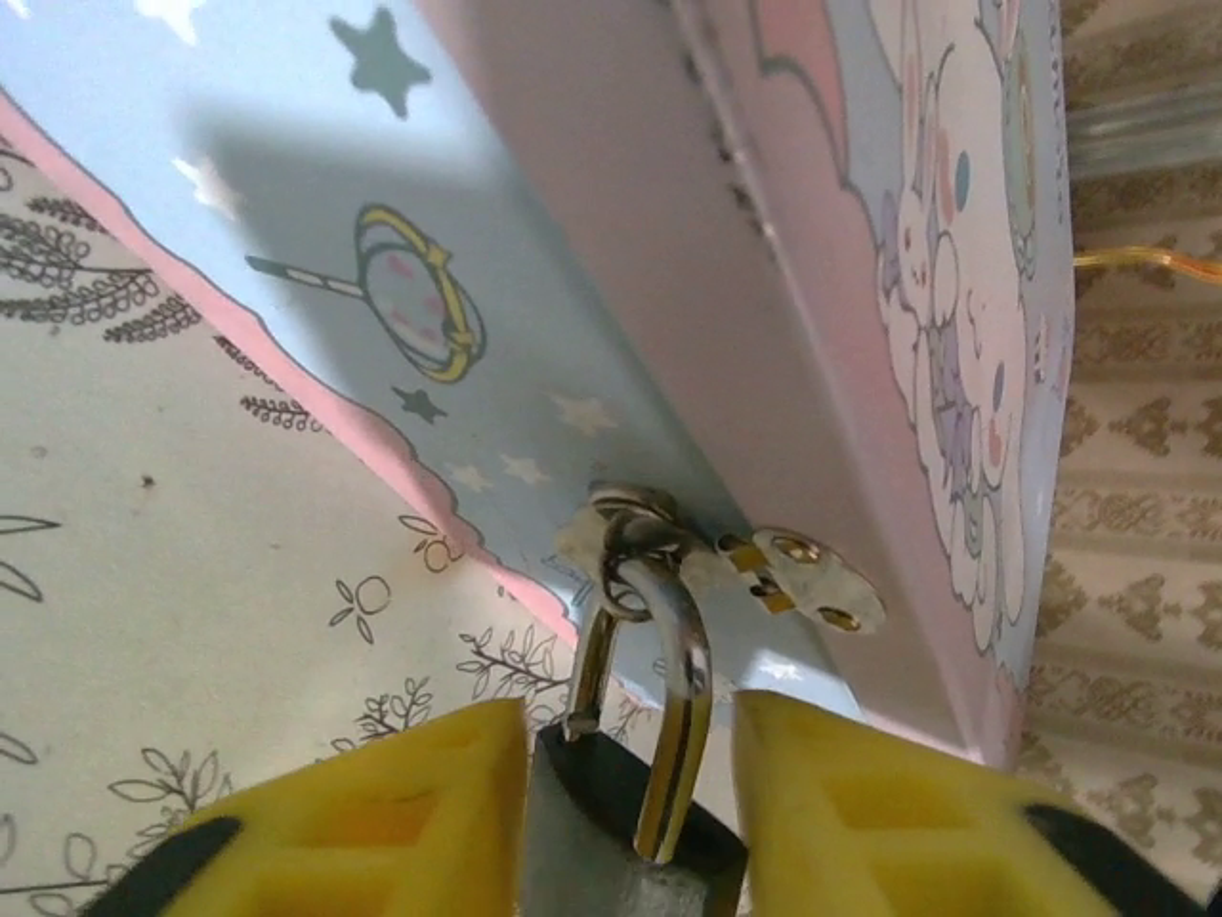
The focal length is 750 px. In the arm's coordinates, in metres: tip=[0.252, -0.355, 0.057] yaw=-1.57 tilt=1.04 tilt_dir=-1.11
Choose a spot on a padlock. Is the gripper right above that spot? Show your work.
Padlock: pixel (621, 845)
Going straight down, the gripper lands at: (580, 718)
Offset right in the image ≈ -0.009 m, after correcting for the viewing angle (in raw pixels, the point is right of the landing spot)
Offset up in the image ≈ -0.009 m
Image right, in the arm's axes = (cos(yaw), sin(yaw)) = (cos(-1.57), sin(-1.57)) = (0.001, -1.000)
Image up, in the arm's axes = (-sin(yaw), cos(yaw)) = (1.000, 0.001)
Move = offset right × image right + offset up × image up = -0.009 × (0.001, -1.000) + (-0.009) × (1.000, 0.001) = (-0.009, 0.009) m
New position = tip + move = (0.252, -0.355) + (-0.009, 0.009) = (0.243, -0.346) m
Distance to move = √((-0.009)² + 0.009²) = 0.013 m
Lined up (within 0.02 m)? 0.013 < 0.02, so yes
